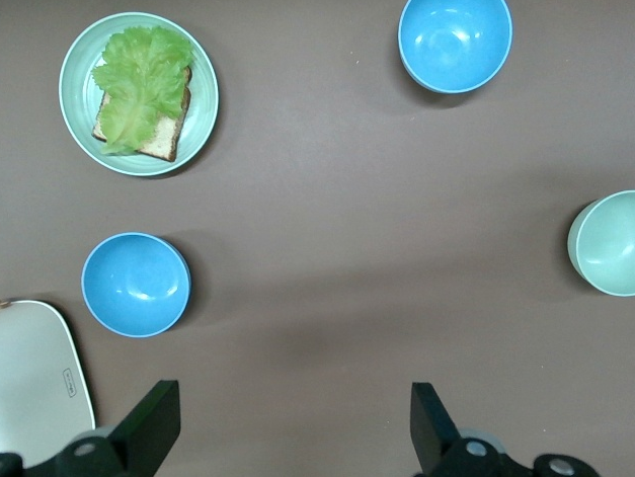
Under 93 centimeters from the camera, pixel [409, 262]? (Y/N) Y
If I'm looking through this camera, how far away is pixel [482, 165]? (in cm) Roughly 51.9 centimeters
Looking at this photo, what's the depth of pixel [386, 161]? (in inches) Roughly 20.4 inches
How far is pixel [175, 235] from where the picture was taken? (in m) Roughly 0.533 meters
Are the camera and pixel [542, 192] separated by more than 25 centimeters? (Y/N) Y
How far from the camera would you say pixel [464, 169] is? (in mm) Roughly 520 millimeters
